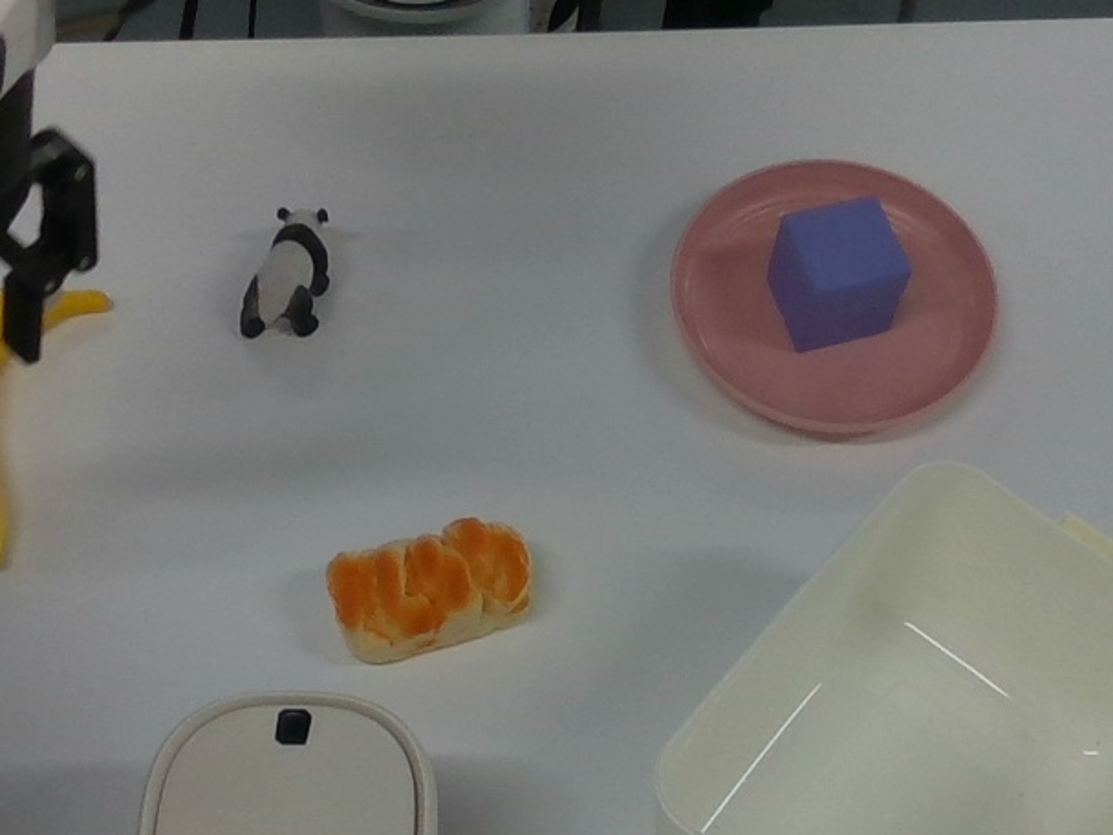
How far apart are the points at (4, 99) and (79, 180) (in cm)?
8.7
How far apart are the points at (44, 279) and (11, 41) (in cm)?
15.8
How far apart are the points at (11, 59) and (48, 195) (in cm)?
12.3
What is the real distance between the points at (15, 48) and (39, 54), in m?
0.025
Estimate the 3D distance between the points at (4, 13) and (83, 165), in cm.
13.5
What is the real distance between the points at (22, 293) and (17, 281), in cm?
0.6
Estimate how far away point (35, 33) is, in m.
0.595
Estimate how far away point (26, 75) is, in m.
0.623
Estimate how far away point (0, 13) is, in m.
0.560
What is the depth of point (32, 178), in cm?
68.8
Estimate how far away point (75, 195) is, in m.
0.702
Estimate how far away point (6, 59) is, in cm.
57.5
